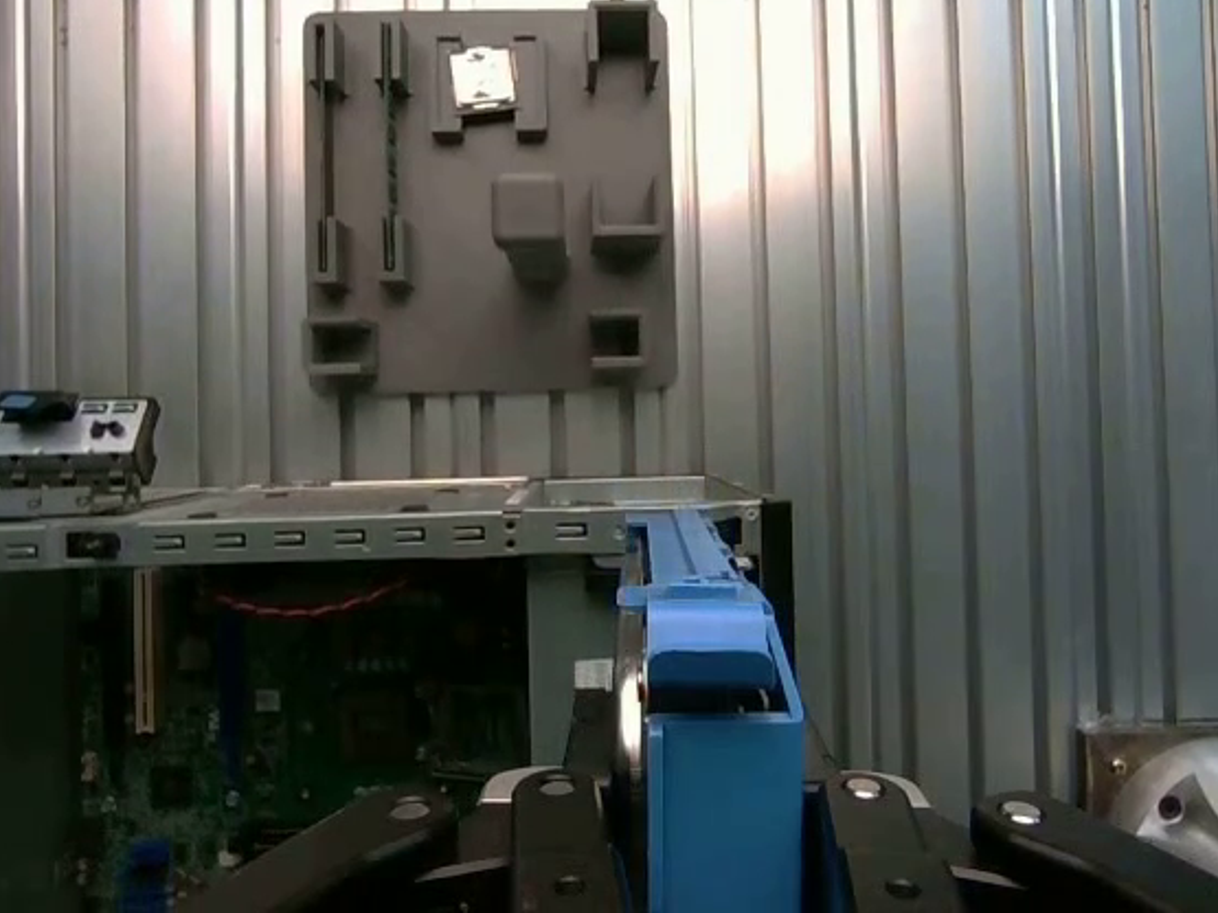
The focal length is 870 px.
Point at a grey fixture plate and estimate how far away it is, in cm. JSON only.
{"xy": [472, 310], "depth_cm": 49.0}
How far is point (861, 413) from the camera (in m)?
0.507
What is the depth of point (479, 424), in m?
0.494
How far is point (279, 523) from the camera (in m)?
0.318
